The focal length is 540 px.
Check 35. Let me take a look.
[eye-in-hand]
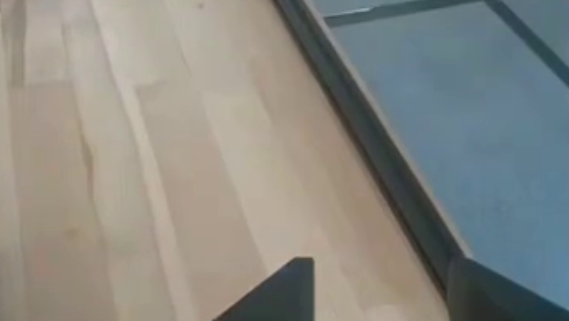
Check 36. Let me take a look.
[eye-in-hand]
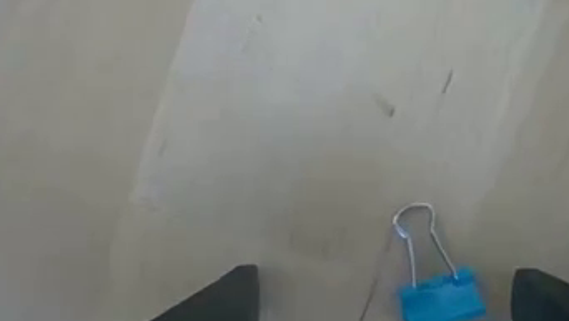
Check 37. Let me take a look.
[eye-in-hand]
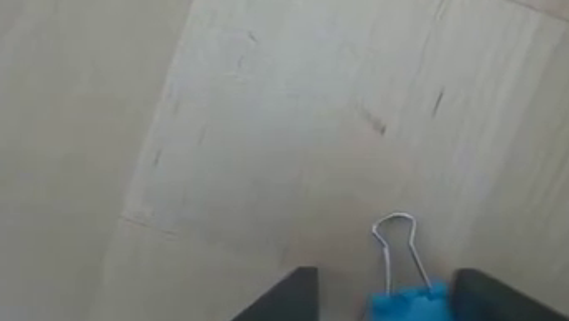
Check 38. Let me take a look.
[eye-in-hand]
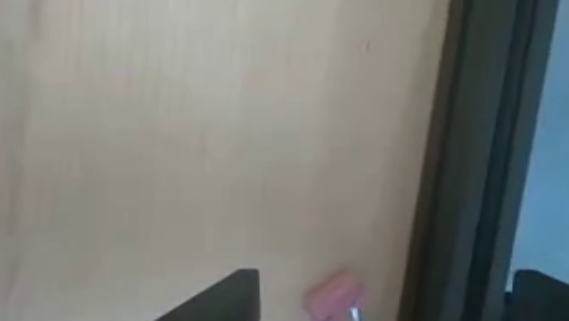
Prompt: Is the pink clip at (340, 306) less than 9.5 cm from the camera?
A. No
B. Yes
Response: A.

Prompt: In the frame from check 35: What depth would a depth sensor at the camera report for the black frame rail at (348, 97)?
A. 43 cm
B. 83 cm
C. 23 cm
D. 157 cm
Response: A.

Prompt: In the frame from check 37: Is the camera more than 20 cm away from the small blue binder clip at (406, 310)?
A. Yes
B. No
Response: B.

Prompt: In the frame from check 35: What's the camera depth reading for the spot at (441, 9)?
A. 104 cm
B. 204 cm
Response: B.

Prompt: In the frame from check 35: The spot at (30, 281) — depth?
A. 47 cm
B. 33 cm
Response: B.

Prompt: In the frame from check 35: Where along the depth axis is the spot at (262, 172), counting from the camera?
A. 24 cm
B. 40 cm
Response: B.

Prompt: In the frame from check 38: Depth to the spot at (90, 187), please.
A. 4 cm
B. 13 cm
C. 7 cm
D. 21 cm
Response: B.

